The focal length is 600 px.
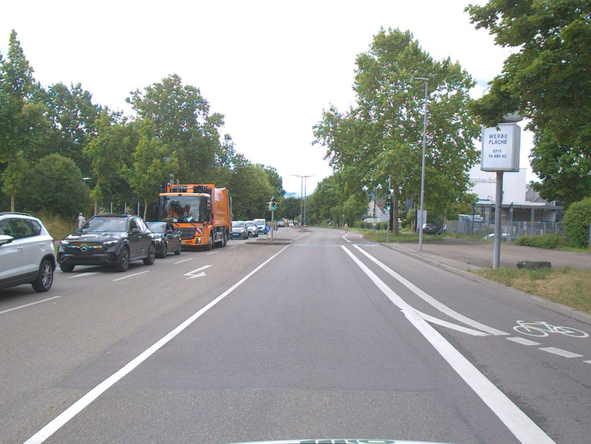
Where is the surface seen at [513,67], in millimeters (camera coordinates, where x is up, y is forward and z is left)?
(2985, 11956, -4442)

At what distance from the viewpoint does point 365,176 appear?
4797 centimetres

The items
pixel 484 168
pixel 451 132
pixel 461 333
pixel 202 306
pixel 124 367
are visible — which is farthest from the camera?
pixel 451 132

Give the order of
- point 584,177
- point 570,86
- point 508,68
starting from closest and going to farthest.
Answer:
point 570,86 < point 508,68 < point 584,177

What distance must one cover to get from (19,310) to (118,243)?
25.2 feet

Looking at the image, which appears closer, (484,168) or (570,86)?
(570,86)

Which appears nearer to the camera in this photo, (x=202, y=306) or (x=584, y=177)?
(x=202, y=306)

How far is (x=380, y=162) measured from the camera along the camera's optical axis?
156 feet

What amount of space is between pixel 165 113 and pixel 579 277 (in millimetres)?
57061

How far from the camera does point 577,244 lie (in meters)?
34.6

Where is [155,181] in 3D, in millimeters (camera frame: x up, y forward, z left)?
(2433, 37466, 8707)

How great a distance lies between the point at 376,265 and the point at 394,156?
25.7 meters

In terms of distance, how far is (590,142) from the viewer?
36.7 feet

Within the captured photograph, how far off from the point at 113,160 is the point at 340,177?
25345mm

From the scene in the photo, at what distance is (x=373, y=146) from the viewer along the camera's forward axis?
4863 centimetres

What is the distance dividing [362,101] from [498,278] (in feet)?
127

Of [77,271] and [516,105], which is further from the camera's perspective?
[77,271]

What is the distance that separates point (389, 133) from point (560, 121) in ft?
123

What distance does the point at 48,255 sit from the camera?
1321 cm

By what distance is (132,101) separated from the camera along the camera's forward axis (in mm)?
69539

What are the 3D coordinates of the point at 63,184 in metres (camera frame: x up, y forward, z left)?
(2.49, 42.80, 16.43)

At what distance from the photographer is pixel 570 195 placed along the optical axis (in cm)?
3956

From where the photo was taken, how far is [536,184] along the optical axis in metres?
39.4
